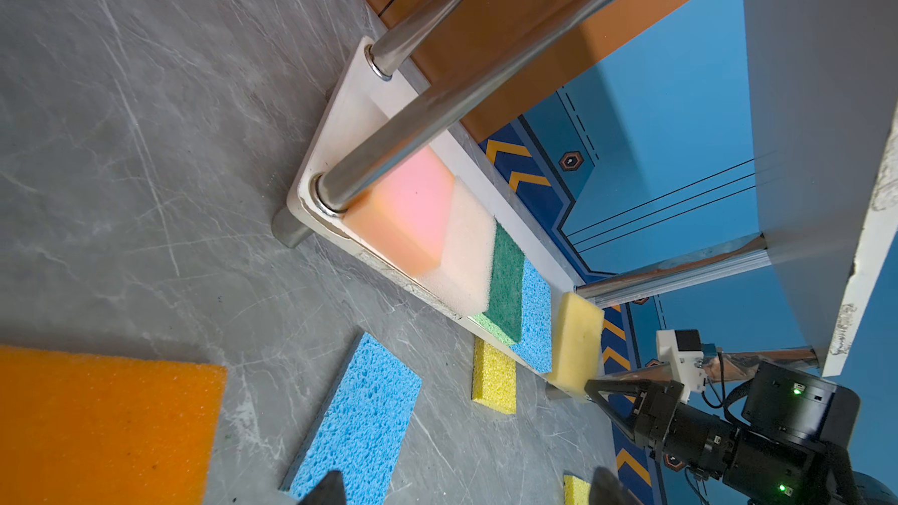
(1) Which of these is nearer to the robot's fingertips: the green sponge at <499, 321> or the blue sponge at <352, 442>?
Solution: the blue sponge
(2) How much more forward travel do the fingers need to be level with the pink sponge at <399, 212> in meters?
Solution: roughly 0.175 m
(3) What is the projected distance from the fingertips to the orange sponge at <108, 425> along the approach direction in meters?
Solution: roughly 0.055 m
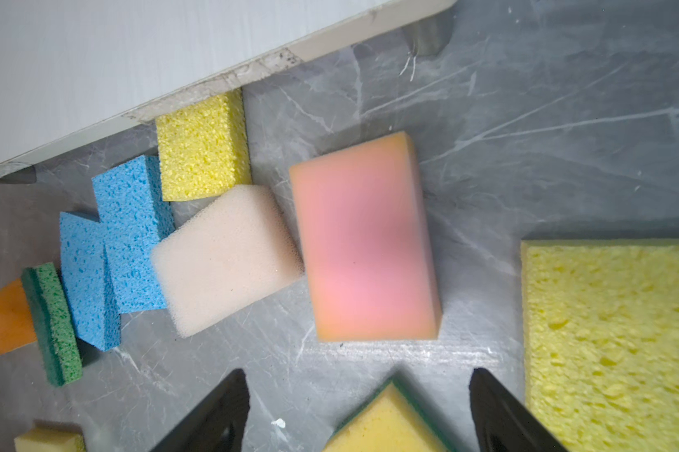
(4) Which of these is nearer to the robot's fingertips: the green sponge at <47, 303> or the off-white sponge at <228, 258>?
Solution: the off-white sponge
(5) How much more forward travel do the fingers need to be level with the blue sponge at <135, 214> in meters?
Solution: roughly 0.157 m
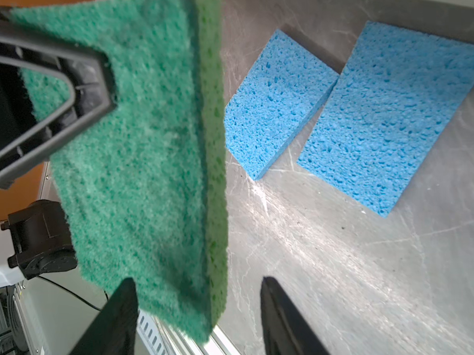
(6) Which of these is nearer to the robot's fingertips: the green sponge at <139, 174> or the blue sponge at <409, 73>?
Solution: the green sponge
